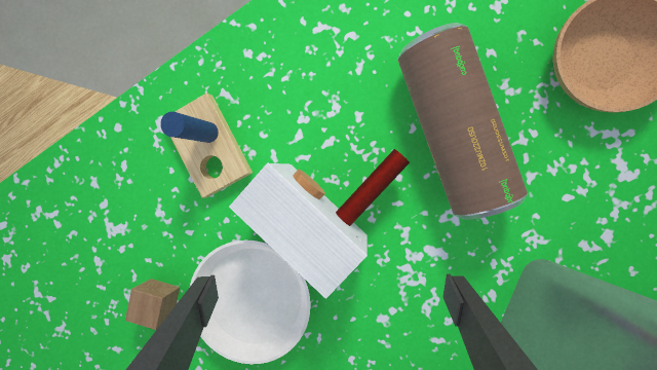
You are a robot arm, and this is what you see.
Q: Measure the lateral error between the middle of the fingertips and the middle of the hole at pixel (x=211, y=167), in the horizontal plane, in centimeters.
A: 12.8 cm
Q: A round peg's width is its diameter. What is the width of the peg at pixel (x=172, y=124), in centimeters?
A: 1.8 cm
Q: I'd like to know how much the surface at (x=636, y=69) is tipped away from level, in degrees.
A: 26 deg
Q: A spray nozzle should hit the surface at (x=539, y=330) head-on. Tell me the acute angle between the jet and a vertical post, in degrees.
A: 90 deg
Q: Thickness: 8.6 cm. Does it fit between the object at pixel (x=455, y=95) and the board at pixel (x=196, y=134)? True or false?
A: True
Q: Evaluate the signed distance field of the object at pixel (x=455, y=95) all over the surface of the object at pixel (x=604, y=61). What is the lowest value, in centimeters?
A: 5.2 cm
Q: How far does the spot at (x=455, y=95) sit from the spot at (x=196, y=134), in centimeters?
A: 18.8 cm
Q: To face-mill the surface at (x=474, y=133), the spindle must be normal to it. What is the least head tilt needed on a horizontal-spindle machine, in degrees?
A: 89 deg
